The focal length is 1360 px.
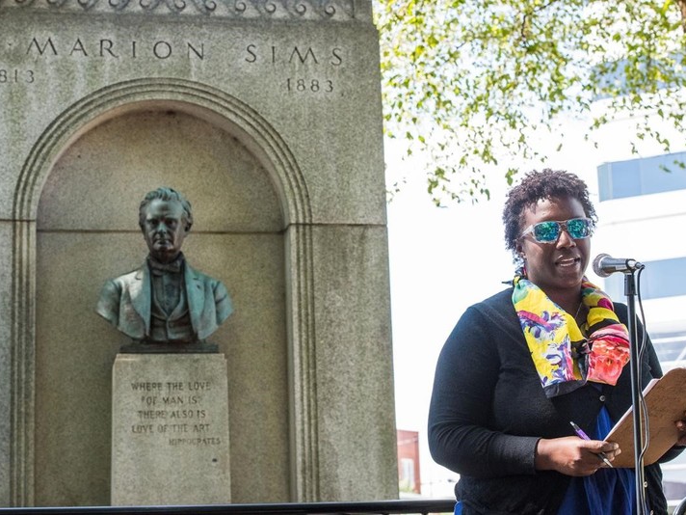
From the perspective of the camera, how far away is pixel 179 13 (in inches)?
403

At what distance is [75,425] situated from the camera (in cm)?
989

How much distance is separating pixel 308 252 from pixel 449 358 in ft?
18.6

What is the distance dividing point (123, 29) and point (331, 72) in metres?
1.60

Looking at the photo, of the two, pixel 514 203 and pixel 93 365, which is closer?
pixel 514 203

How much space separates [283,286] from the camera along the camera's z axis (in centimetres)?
1041

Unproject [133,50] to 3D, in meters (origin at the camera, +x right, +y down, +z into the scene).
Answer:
(-1.55, -1.53, 10.06)

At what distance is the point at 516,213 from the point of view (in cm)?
474

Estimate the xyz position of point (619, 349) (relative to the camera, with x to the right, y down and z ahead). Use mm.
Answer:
(895, 298, 4390)

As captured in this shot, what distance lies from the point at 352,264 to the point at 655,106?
26.4 feet

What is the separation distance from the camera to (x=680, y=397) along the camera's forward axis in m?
4.28

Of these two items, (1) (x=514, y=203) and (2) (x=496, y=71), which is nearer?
(1) (x=514, y=203)

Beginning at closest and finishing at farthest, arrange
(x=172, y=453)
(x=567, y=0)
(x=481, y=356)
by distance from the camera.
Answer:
1. (x=481, y=356)
2. (x=172, y=453)
3. (x=567, y=0)

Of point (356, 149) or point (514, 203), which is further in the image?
point (356, 149)

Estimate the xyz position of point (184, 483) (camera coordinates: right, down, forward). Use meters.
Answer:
(-1.11, 1.59, 9.54)

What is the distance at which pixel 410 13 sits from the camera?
56.6 feet

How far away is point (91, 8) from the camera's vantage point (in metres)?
10.1

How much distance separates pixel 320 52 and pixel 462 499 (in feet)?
21.0

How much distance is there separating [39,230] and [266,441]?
2.32 meters

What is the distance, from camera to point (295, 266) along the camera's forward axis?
10104 mm

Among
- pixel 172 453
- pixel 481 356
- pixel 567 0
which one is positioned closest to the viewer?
pixel 481 356

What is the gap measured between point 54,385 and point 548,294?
6112mm

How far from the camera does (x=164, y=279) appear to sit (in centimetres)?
974
